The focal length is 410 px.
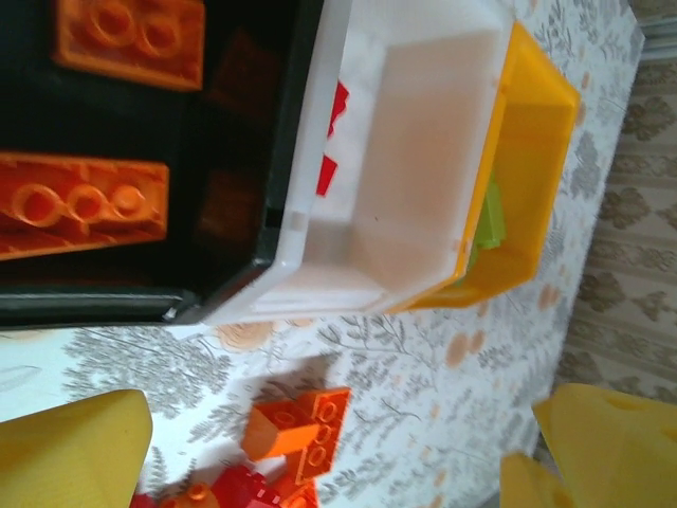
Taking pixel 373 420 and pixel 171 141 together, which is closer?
pixel 171 141

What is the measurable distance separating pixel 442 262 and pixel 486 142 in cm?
6.9

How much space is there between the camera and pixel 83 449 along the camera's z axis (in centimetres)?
7.1

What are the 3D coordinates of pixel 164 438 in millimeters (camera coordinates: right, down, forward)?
(-95, 99, 219)

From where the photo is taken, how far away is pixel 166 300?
156 mm

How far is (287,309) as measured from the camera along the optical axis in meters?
0.210

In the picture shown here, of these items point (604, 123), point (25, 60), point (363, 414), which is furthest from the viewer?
point (604, 123)

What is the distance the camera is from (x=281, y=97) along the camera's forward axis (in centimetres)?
13.3

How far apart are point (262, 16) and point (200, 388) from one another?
0.186 meters

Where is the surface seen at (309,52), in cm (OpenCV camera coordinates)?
(-1.1, -6.6, 13.5)

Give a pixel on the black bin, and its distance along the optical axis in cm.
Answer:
(106, 307), 14.5 cm

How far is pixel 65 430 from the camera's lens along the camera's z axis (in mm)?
72

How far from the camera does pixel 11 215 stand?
126 mm

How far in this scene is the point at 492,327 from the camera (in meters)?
0.471

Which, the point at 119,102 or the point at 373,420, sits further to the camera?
the point at 373,420

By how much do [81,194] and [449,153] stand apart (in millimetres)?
173

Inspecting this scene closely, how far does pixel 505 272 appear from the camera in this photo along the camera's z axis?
1.051ft

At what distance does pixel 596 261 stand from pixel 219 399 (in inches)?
26.37
